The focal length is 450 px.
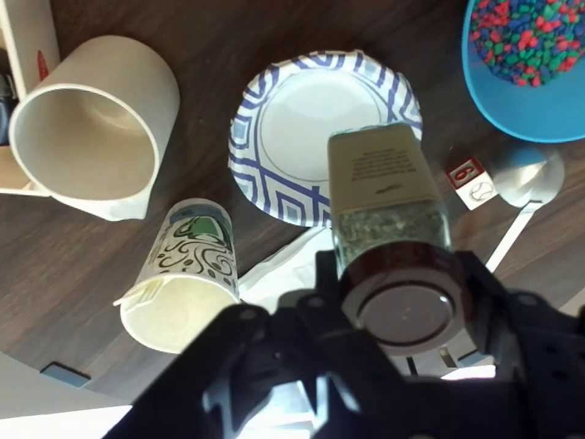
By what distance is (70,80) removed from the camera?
0.801ft

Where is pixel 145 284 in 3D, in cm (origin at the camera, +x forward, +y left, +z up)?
(31.4, 10.1, -4.5)

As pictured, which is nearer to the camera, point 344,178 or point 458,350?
point 344,178

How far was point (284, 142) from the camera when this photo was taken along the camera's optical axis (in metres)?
0.372

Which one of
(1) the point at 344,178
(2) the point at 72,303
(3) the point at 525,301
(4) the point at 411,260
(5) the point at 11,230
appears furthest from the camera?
(2) the point at 72,303

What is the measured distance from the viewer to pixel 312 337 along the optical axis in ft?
0.348

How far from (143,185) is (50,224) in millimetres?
190

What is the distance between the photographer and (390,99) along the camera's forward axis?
1.069 feet

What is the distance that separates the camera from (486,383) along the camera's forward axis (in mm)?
94

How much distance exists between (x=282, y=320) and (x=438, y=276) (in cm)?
5.3

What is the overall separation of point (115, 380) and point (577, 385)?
22.74 inches

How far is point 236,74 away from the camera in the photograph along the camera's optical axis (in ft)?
1.130

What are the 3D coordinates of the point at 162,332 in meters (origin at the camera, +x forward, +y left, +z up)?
(0.358, 0.102, -0.089)

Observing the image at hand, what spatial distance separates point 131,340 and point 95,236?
151 mm

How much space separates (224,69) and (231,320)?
0.269m

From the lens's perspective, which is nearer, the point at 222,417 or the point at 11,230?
the point at 222,417

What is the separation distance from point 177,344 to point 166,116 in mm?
181

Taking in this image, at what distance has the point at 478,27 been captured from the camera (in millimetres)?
316

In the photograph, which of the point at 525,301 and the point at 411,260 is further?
the point at 411,260

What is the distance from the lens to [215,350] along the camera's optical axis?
0.341 feet

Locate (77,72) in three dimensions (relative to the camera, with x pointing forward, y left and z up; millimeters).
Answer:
(257, 119, 82)

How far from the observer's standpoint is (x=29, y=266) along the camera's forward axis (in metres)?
0.444

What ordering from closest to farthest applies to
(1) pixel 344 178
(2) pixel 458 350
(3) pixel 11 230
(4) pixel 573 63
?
1. (1) pixel 344 178
2. (4) pixel 573 63
3. (3) pixel 11 230
4. (2) pixel 458 350
